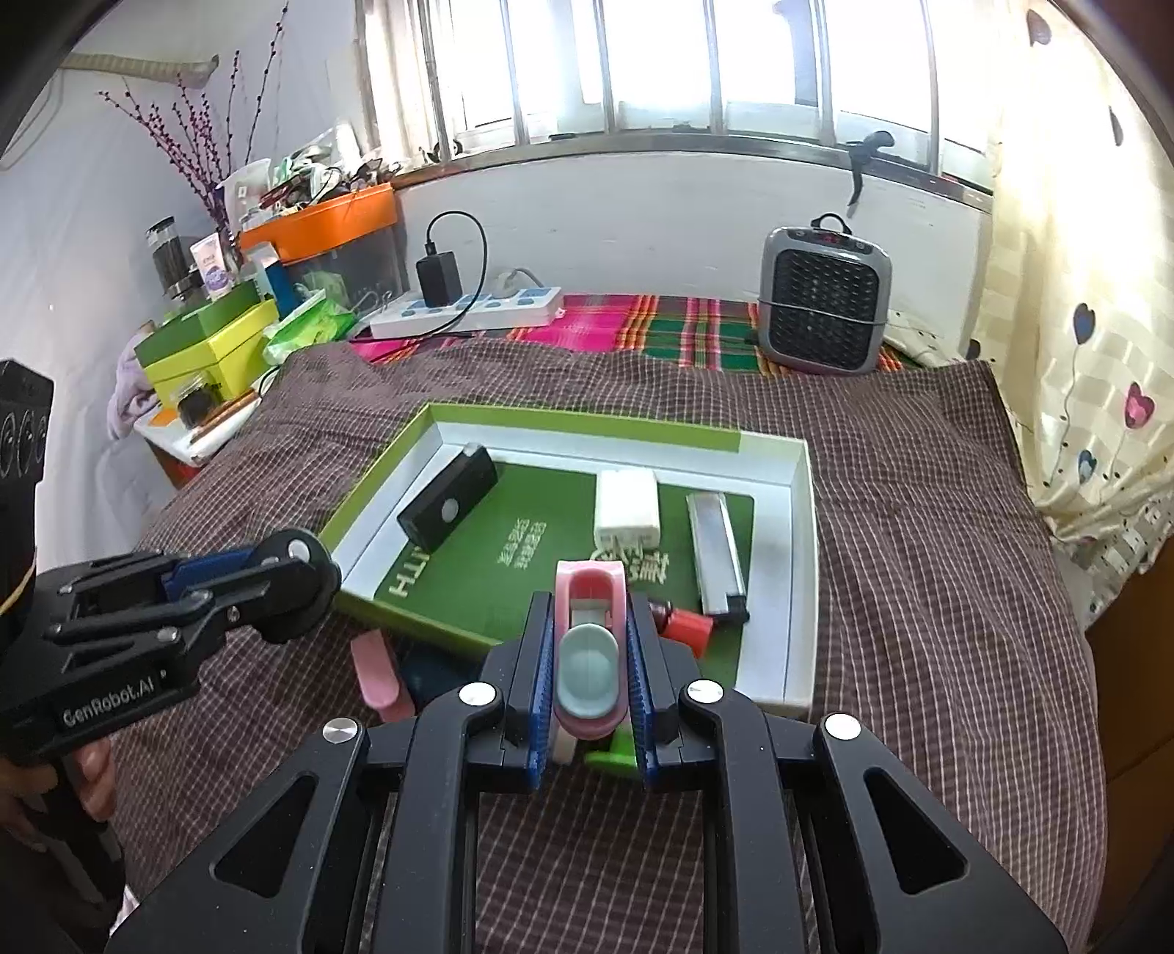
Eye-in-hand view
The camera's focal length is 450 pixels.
Operator: Is the white charger seen at <626, 507>'s width bigger than 20 mm? Return a boolean.
Robot: true
Operator: depth from camera for the white power strip seen at <477, 315>
Use millimetres. Use a full sentence.
Robot: Looking through the camera, the white power strip seen at <477, 315> is about 490 mm away.
Operator: Given the grey heater seen at <826, 309> and the white charger seen at <626, 507>, return the one closer to the camera. Use a full sentence.
Robot: Comparing the grey heater seen at <826, 309> and the white charger seen at <626, 507>, the smaller distance from the camera belongs to the white charger.
Operator: Camera-to-silver lighter seen at <716, 547> range in millimetres? Use a full sentence.
Robot: The silver lighter seen at <716, 547> appears at a camera distance of 212 mm.
Operator: From where this photo was taken, how far away is the brown red-capped bottle seen at <683, 624> in millimetres? Use a full sentence.
Robot: Relative to the camera, the brown red-capped bottle seen at <683, 624> sits at a depth of 165 mm.
